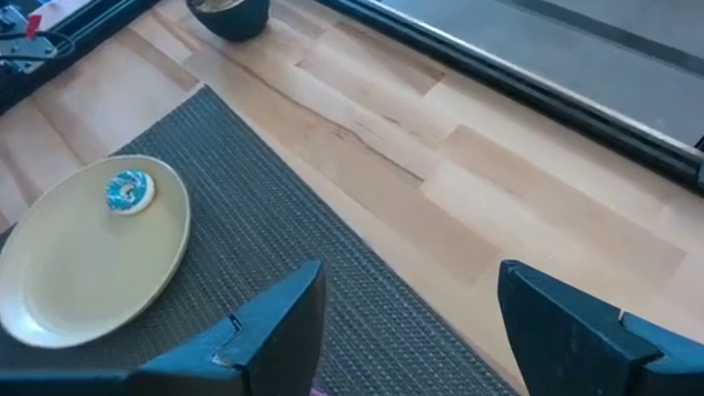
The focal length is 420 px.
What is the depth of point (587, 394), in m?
0.071
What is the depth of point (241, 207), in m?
0.419
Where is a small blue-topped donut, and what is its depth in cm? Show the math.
Location: (129, 190)
Endpoints: (130, 170), (130, 213)
Apparent size = 213 − 170 = 43 px
Physical size ≈ 4.5 cm
Distance from the camera = focal length × physical size / apparent size = 420 × 4.5 / 43 = 44.0 cm
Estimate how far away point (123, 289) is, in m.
0.392
